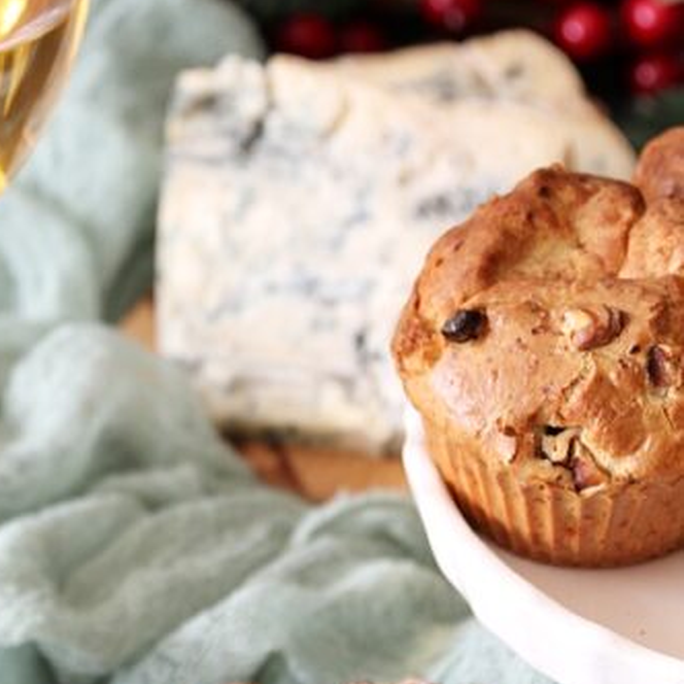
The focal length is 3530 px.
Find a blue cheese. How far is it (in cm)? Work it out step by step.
Pixel: (343, 213)
Endpoints: (178, 359), (532, 36)
Apparent size = sqrt((532 - 178)^2 + (359 - 36)^2) = 479 px
Physical size: about 10.2 cm
Depth = focal length * physical size / apparent size = 3530 * 10.2 / 479 = 75.2 cm
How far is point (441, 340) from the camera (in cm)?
58.3
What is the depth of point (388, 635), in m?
0.676
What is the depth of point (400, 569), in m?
0.679
